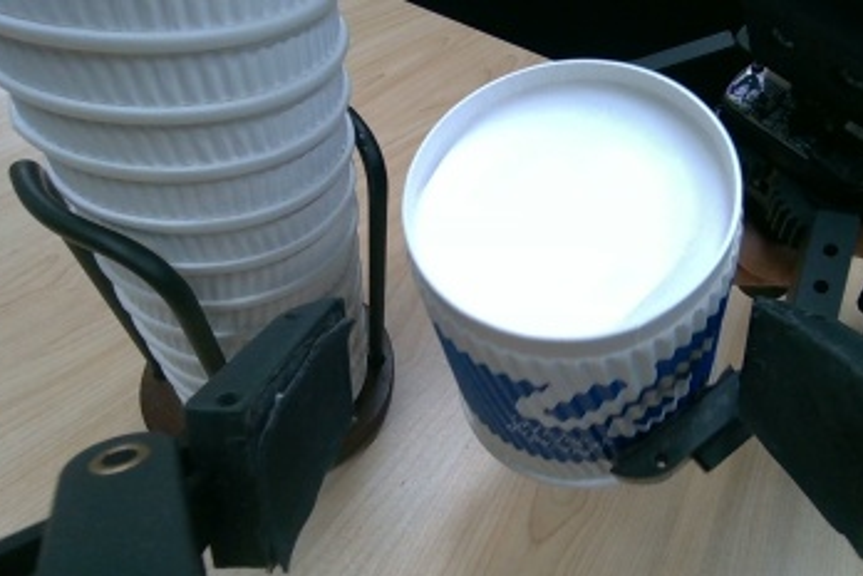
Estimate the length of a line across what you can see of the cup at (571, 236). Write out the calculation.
True size ≈ 10.0 cm
Endpoints: (571, 60), (571, 485)
Apparent size = 485 - 60 = 425 px
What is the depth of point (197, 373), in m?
0.177
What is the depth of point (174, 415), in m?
0.221
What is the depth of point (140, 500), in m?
0.055
